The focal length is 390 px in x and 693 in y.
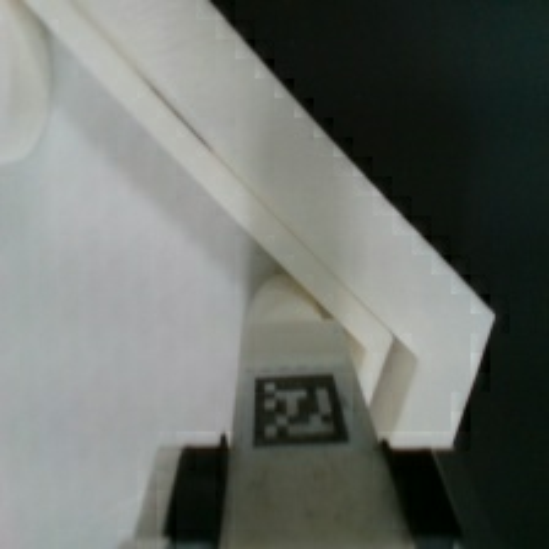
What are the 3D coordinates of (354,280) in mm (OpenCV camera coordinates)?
(24, 2, 125)

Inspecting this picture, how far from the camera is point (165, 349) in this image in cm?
15.0

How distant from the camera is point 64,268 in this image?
0.144 m

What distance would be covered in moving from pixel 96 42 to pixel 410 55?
10.8cm

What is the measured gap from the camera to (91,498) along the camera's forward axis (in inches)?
6.06

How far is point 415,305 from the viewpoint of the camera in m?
0.128

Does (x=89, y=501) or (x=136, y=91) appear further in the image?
(x=89, y=501)

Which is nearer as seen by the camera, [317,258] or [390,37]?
[317,258]

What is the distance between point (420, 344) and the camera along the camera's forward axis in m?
0.129

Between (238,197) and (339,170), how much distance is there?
0.032 metres

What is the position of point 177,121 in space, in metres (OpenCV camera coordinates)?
(-0.030, -0.025, 0.116)

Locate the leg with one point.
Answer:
(300, 393)

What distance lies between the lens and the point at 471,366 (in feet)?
0.433

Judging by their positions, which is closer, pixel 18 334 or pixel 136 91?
pixel 136 91

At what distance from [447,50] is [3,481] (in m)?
0.195

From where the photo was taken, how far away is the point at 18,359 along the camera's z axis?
146mm

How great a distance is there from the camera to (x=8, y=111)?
129mm

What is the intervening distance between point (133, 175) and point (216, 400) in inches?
2.26
